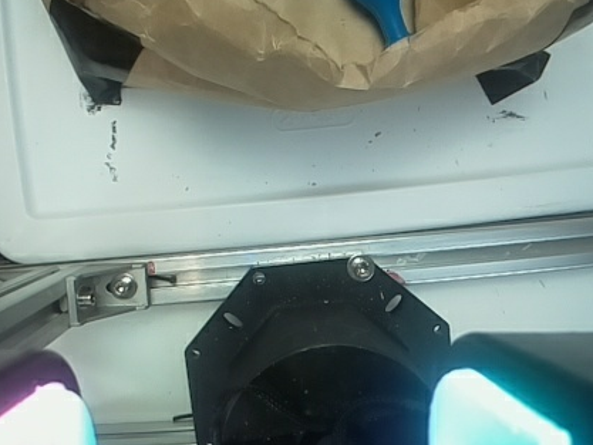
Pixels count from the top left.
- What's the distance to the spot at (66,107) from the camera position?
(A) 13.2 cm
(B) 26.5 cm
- B
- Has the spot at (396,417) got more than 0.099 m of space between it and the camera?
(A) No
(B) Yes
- B
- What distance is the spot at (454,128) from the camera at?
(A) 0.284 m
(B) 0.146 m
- A
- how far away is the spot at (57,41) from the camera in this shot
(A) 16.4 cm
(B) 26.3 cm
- B
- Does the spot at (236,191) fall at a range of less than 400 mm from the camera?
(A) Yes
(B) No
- A
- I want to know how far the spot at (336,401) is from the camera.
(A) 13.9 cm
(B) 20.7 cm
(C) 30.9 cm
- B
